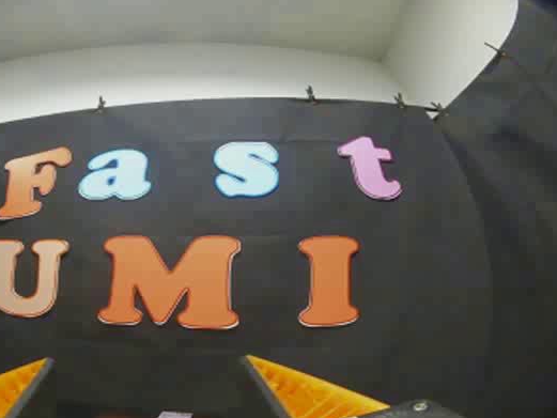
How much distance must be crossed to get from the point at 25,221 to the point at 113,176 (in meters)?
0.344

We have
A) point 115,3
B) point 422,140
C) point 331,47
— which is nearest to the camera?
point 422,140

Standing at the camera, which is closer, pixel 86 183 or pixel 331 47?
pixel 86 183

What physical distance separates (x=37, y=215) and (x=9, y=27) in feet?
5.266

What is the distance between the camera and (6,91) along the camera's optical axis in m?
1.505

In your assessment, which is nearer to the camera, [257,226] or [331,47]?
[257,226]

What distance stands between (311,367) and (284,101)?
938mm

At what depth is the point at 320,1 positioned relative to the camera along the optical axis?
1819 mm

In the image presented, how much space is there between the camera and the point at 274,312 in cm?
88.6

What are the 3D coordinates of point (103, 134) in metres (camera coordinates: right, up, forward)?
(-0.564, 0.303, 1.042)

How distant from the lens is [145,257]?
35.34 inches

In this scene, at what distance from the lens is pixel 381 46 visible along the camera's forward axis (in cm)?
218.9

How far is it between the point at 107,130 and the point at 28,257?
552mm

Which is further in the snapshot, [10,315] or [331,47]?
[331,47]

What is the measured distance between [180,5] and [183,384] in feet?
6.932

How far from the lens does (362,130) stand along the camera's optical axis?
3.699 ft

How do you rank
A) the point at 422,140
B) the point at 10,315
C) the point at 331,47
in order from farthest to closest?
1. the point at 331,47
2. the point at 422,140
3. the point at 10,315

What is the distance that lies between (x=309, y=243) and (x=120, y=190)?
0.580m

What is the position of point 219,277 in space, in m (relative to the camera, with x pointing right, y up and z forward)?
(-0.152, -0.207, 0.903)

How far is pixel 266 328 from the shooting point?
86.8 centimetres

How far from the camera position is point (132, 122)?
107.1 cm

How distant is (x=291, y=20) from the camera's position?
1933 millimetres

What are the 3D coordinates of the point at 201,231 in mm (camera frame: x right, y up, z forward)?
(-211, -71, 946)
